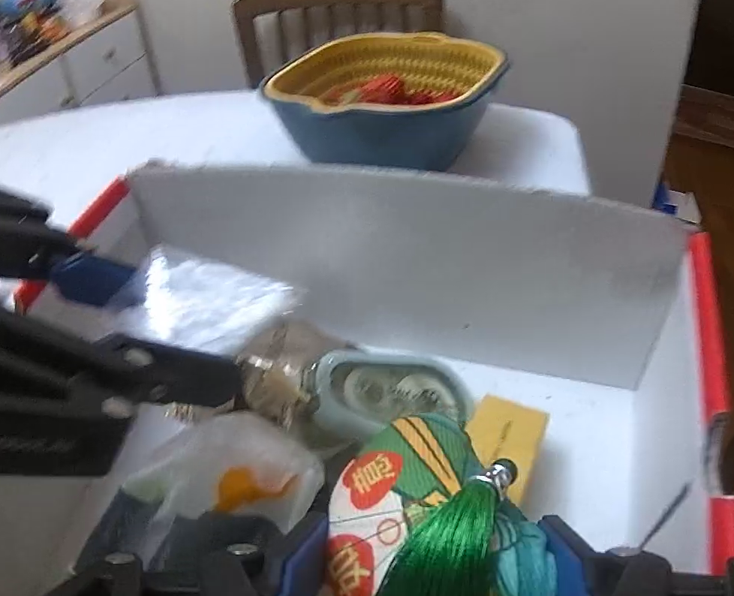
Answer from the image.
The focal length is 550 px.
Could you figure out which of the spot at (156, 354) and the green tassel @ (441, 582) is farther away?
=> spot at (156, 354)
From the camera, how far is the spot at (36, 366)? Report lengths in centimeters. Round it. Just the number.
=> 12
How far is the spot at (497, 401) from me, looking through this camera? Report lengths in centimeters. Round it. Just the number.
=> 23
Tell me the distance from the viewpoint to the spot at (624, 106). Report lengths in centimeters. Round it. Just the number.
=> 115
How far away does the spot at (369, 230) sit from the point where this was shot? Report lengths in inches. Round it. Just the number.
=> 10
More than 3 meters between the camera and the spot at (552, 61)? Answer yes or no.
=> no
